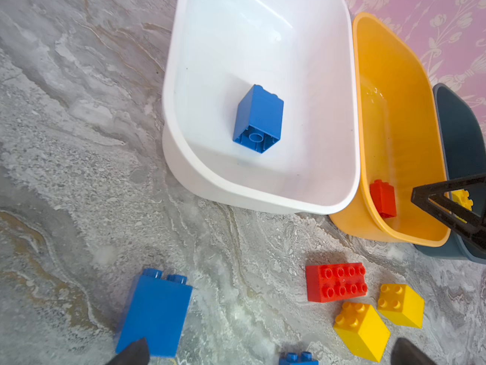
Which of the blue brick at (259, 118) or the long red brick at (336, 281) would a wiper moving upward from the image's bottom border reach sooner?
the long red brick
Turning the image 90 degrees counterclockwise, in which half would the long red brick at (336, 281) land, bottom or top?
top
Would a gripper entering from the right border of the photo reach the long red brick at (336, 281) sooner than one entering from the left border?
yes
